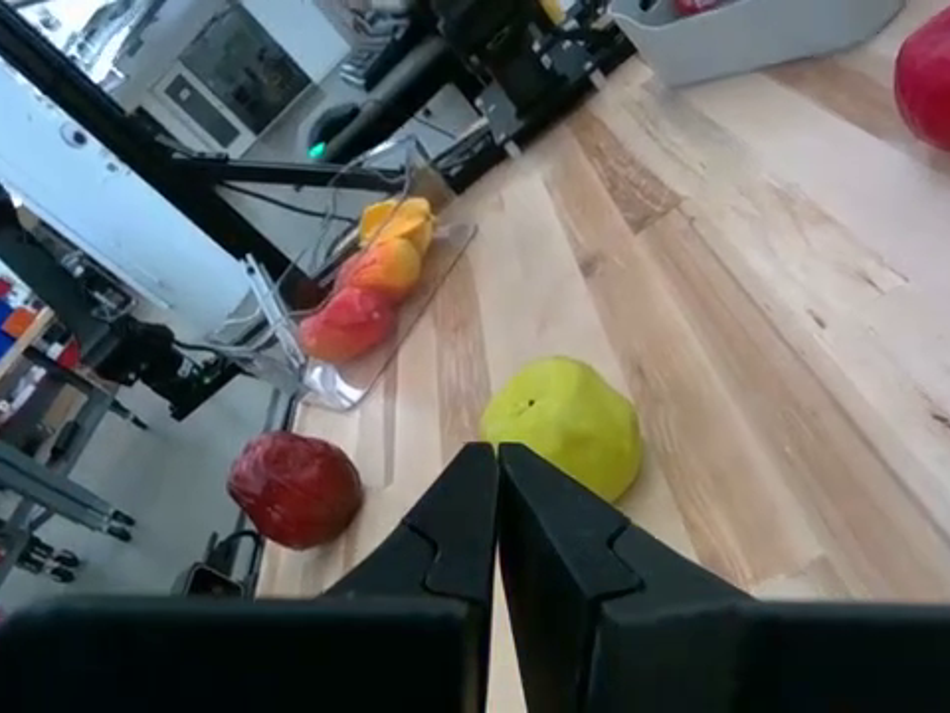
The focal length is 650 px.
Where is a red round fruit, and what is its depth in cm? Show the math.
Location: (295, 486)
Edge pixels: (240, 457), (352, 521)
Size in the image = √((352 − 240)² + (521 − 457)²) = 129 px
True size ≈ 8.7 cm
Depth = focal length × true size / size in the image = 650 × 8.7 / 129 = 43.8 cm
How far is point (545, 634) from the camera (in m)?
0.076
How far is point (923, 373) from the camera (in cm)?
24.8
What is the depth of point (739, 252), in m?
0.361
